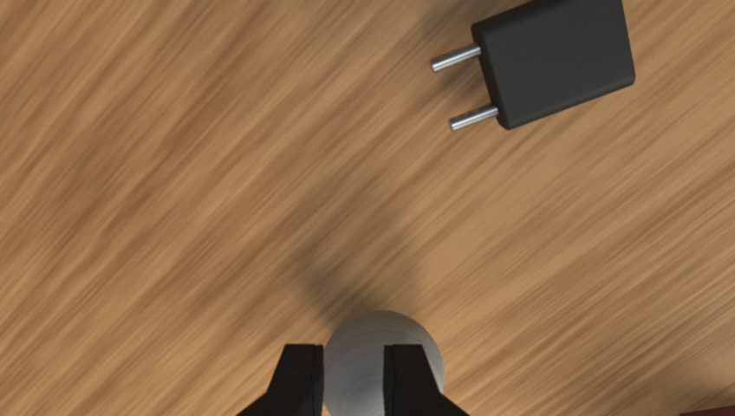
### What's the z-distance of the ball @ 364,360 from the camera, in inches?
6 in.

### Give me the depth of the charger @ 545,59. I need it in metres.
0.14 m.

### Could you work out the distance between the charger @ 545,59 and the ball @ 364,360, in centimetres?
10 cm.

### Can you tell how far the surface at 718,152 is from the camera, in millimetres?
171 mm.

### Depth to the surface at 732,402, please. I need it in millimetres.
208 mm.

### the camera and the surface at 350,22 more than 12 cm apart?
Yes.

